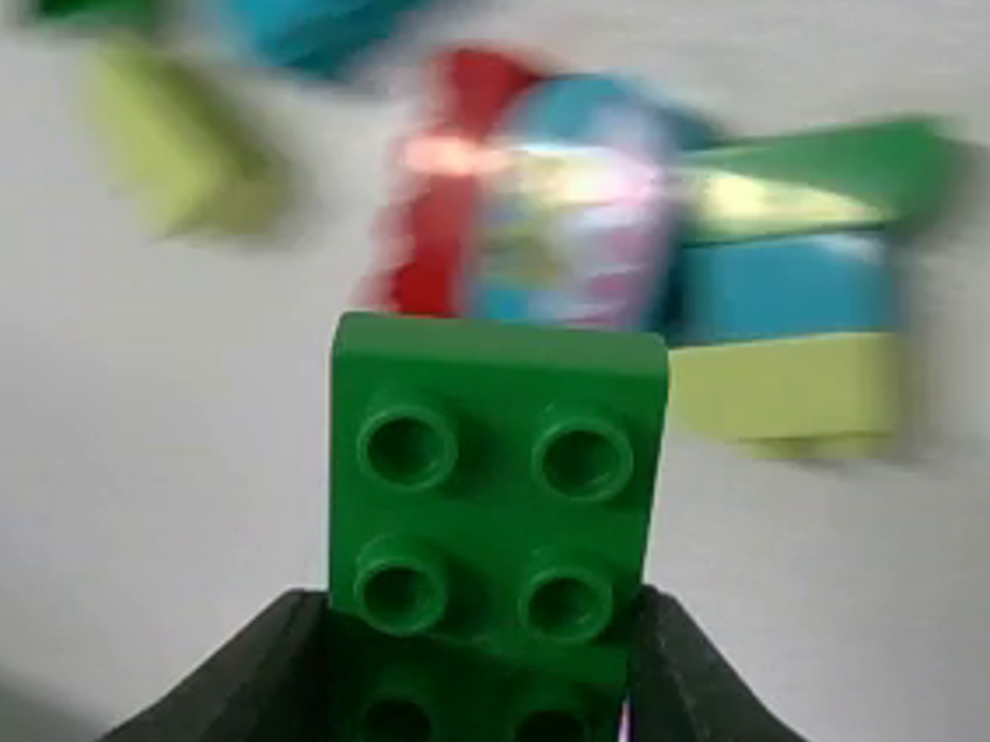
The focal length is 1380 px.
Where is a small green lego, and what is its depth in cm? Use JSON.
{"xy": [495, 449], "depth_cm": 13.0}
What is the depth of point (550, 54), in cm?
30.5
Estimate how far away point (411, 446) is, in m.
0.130
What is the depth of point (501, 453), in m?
0.130
